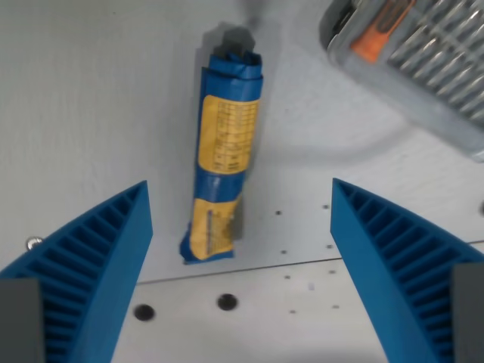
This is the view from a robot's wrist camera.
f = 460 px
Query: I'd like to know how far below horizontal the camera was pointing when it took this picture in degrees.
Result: 63
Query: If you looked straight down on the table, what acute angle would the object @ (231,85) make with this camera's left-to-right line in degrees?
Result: 82
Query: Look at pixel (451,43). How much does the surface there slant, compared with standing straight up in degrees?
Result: 88
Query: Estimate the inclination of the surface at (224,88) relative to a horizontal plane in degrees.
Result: 23
